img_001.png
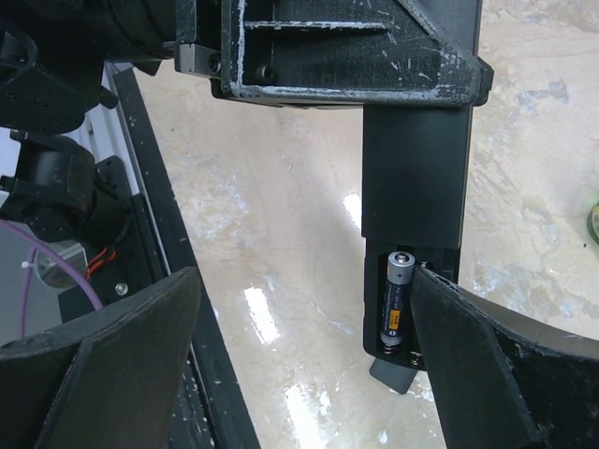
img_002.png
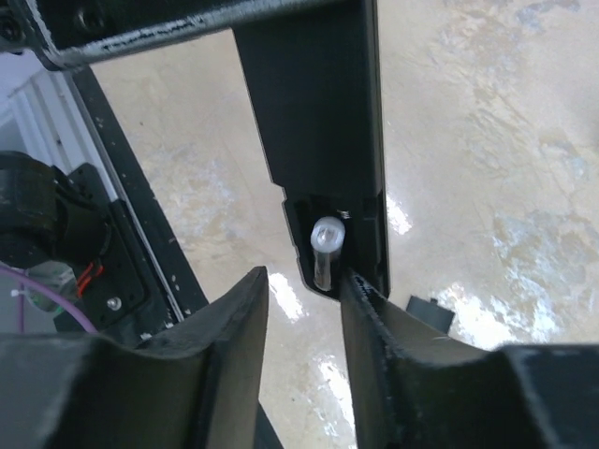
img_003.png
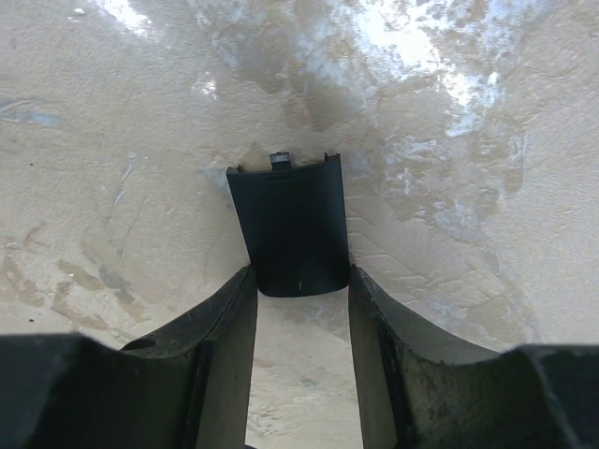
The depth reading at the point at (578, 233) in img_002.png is 0.29 meters.
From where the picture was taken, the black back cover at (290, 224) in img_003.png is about 0.13 meters away.
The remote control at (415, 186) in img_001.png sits 0.13 meters from the camera.
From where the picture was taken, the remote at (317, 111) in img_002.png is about 0.10 meters away.
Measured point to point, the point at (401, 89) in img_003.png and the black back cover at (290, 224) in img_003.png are 0.06 meters apart.
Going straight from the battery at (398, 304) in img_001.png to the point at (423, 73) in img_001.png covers 0.08 meters.
